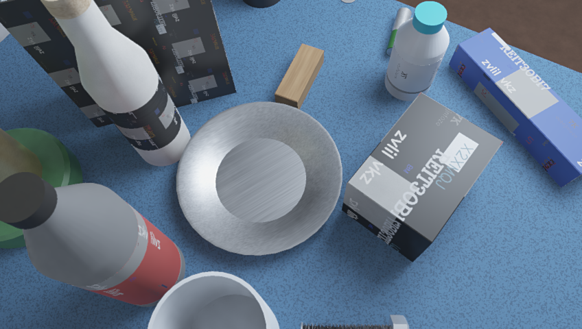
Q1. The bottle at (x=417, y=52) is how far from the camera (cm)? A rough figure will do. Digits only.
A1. 43

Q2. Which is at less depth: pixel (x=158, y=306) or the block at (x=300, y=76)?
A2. pixel (x=158, y=306)

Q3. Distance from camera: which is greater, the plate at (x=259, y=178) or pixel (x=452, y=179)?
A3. plate at (x=259, y=178)

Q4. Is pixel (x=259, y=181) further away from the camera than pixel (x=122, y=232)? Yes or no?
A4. yes

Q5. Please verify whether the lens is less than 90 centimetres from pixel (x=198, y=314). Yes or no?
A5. yes

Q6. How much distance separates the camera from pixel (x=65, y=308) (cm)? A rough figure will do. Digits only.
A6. 43

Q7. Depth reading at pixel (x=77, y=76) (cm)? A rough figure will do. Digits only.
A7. 43

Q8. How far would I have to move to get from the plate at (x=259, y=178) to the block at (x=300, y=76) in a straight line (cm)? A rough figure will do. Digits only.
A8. 13

